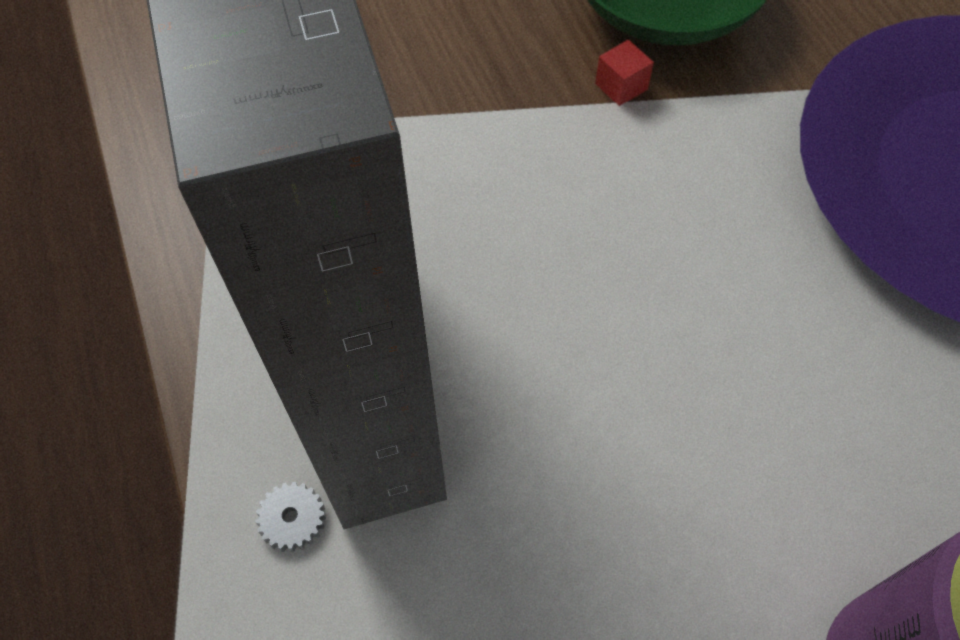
**Question:** Please tell me the depth of point x=372, y=410 as seen from the camera. [cm] Number only.
**Answer:** 36.3

**Question:** What's the length of the vector from the cube located at x=623, y=72 to the box located at x=309, y=231 in cm? Number only.
**Answer:** 39.5

**Question:** Need depth of the cube located at x=623, y=72 from the camera. [cm] Number only.
**Answer:** 59.6

**Question:** Depth estimate for the box located at x=309, y=231, please. [cm] Number only.
**Answer:** 25.3

**Question:** From the camera, how far is the gear located at x=297, y=528 in cm? Number only.
**Answer:** 46.9

